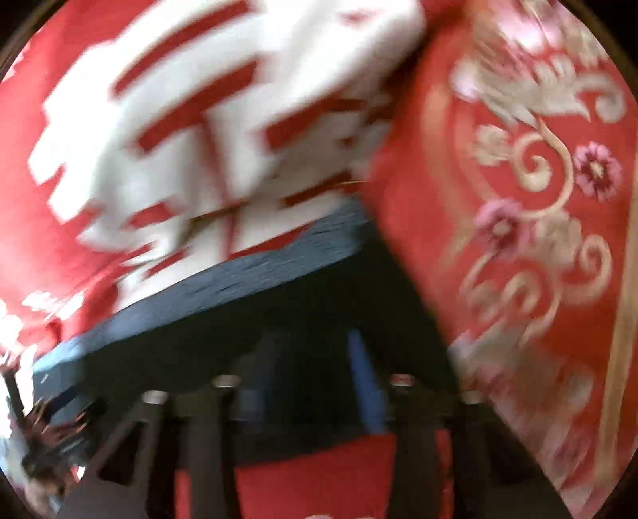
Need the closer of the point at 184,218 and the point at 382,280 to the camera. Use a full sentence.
Comparing the point at 184,218 and the point at 382,280, the smaller distance from the camera belongs to the point at 382,280.
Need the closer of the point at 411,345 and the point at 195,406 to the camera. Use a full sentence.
Comparing the point at 411,345 and the point at 195,406, the smaller distance from the camera belongs to the point at 195,406.
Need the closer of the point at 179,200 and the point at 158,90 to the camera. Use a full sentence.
Comparing the point at 179,200 and the point at 158,90, the smaller distance from the camera belongs to the point at 158,90.
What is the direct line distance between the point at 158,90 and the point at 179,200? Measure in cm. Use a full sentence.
A string stretched from the point at 158,90 to the point at 179,200 would measure 9.3 centimetres.
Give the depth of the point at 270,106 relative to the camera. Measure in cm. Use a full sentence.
Looking through the camera, the point at 270,106 is about 12.8 centimetres away.
